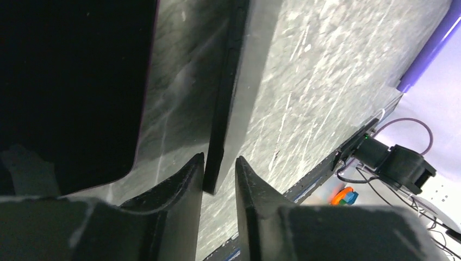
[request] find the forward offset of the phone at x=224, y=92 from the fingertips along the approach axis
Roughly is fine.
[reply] 2 cm
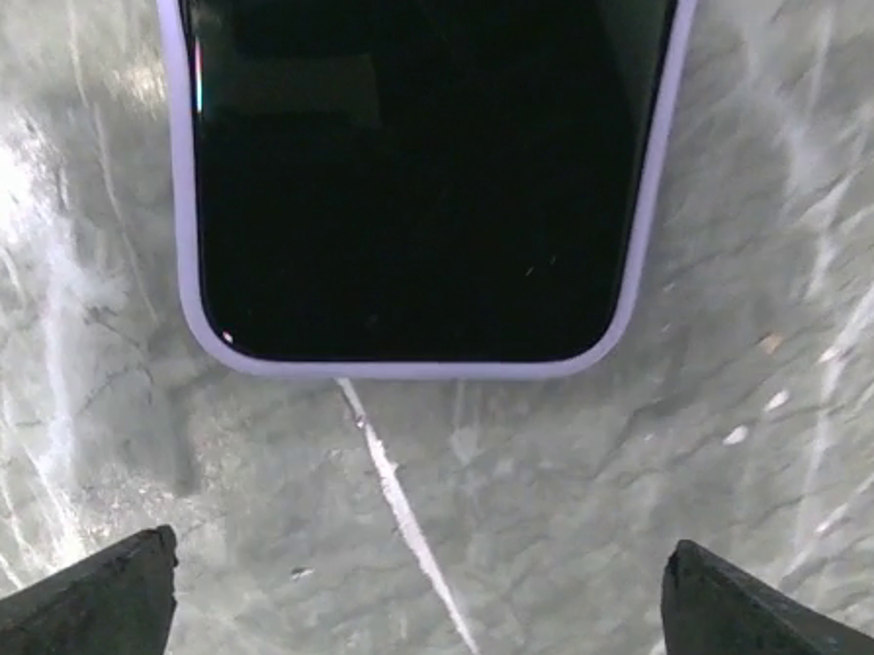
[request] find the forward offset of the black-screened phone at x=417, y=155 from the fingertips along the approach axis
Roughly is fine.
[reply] 4 cm
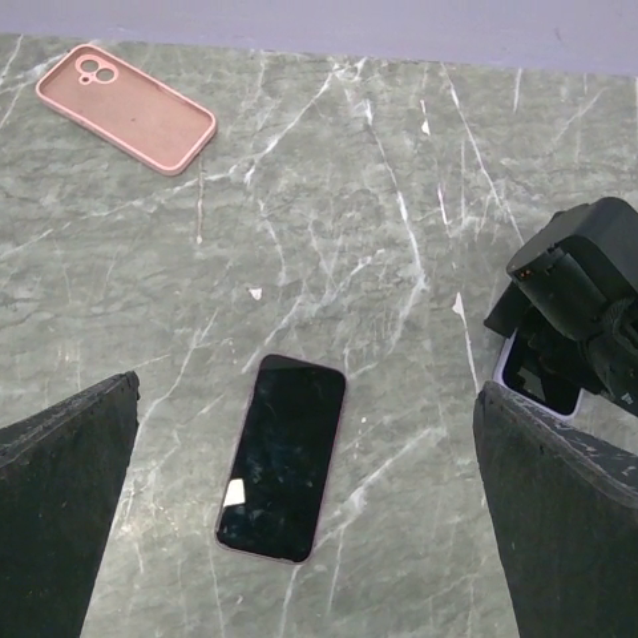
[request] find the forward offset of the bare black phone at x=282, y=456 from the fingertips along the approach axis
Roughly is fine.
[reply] 11 cm
